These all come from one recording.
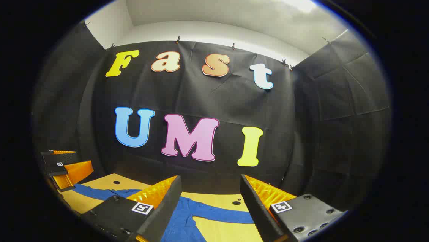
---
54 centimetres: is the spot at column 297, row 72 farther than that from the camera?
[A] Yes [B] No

[A] Yes

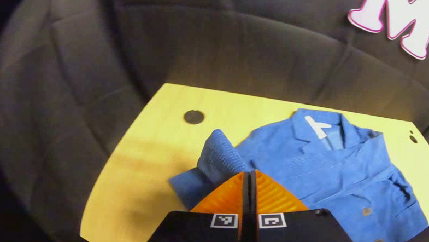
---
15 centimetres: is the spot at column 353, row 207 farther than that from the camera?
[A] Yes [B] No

[A] Yes

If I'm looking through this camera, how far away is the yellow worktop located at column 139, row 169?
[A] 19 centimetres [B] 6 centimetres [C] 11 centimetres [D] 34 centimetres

[D] 34 centimetres

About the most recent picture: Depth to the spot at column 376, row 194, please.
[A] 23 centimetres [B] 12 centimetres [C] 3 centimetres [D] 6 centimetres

[A] 23 centimetres

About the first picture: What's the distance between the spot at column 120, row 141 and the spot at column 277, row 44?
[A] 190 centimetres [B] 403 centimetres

[A] 190 centimetres

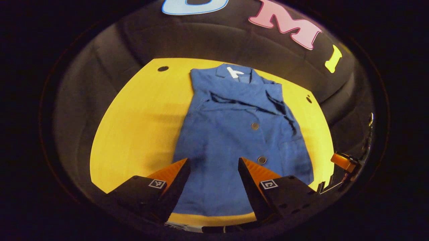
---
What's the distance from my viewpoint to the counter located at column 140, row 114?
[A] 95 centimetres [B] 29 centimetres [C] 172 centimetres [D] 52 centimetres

[B] 29 centimetres

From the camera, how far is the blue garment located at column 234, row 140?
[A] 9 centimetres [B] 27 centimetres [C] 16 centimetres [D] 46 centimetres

[B] 27 centimetres

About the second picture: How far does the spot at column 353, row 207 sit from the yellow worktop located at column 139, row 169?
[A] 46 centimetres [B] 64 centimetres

[A] 46 centimetres

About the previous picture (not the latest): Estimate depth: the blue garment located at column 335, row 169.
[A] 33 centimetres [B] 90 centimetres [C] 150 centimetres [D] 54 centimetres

[A] 33 centimetres

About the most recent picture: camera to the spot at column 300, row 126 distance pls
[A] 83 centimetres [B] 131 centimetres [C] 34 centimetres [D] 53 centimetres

[C] 34 centimetres

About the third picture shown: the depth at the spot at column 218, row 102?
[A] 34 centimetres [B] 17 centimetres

[A] 34 centimetres

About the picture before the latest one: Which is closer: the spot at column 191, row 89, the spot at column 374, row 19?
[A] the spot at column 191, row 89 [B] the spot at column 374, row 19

[B] the spot at column 374, row 19

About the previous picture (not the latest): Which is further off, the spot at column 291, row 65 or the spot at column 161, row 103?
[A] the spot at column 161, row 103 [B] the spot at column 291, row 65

[A] the spot at column 161, row 103

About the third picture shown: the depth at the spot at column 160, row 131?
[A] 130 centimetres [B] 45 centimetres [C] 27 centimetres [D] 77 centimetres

[C] 27 centimetres

